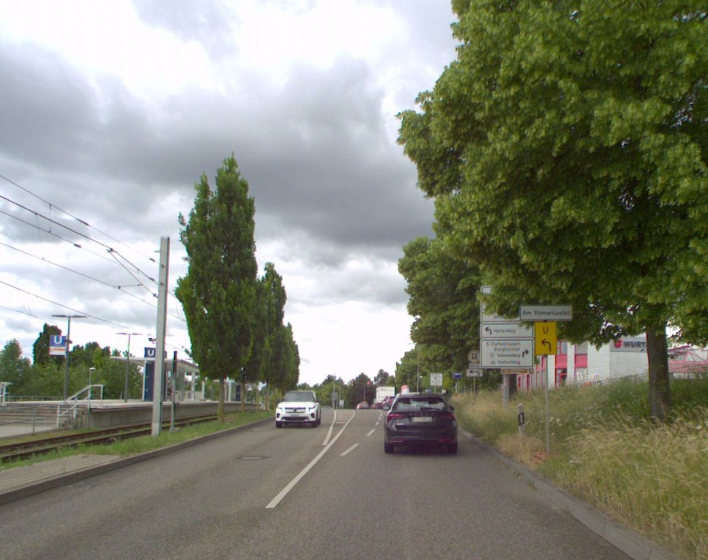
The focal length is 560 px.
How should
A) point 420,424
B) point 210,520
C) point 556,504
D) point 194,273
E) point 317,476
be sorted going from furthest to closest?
point 194,273 > point 420,424 > point 317,476 > point 556,504 > point 210,520

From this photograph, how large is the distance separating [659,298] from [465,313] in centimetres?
1545

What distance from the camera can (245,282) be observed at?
26.3 meters

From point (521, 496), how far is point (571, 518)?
138cm

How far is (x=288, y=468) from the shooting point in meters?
10.6

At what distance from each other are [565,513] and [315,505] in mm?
3179

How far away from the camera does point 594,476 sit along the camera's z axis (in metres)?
6.48

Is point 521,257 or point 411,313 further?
point 411,313

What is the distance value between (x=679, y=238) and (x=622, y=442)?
4667mm

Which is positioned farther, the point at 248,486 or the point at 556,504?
the point at 248,486

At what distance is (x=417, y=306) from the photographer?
85.7 feet

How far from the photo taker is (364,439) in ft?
55.4

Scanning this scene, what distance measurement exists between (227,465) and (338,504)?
4752 mm

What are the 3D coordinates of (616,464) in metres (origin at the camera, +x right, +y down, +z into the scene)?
(2.99, 2.04, 5.98)

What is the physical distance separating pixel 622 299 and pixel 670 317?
2.06 meters

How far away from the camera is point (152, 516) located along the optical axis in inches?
256

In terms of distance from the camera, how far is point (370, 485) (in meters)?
8.54

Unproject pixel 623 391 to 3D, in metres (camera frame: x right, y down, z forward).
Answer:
(6.79, 2.75, 13.56)

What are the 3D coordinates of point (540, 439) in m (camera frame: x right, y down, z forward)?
(3.85, 3.21, 11.03)

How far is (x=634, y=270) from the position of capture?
10086 mm

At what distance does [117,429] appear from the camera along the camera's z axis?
24.7 meters

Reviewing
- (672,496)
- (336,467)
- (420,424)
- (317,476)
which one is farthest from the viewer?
(420,424)
